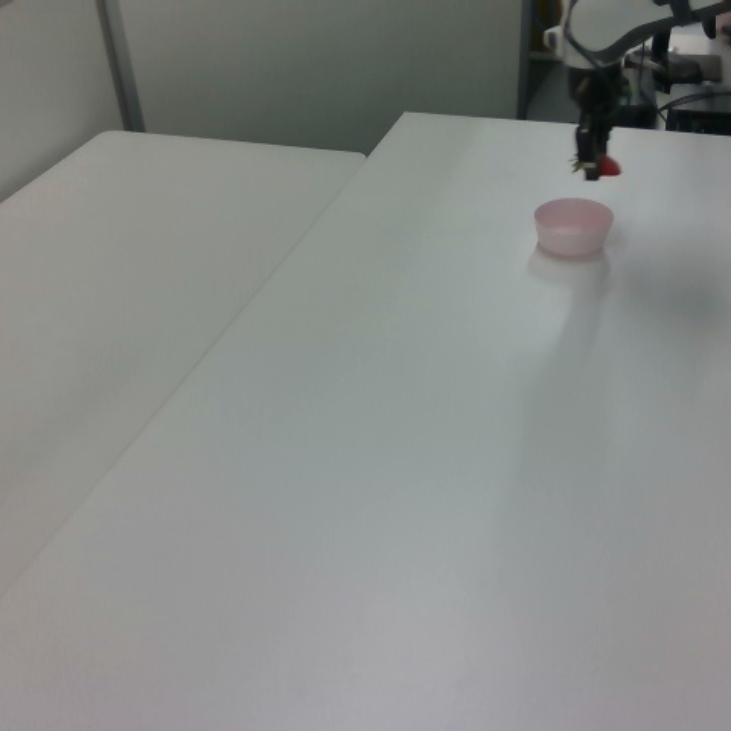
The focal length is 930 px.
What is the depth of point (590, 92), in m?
1.291
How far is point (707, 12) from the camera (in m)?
1.030
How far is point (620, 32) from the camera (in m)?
1.100
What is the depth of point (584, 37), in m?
1.129
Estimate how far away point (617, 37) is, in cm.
110.5
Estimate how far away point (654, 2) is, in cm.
105.7
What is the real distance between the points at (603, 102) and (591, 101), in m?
0.017
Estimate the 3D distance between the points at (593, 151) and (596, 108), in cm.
5.9
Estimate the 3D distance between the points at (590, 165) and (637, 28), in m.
0.297
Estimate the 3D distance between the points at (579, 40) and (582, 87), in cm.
16.1
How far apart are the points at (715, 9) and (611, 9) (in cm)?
12.0
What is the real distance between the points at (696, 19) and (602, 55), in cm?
12.5
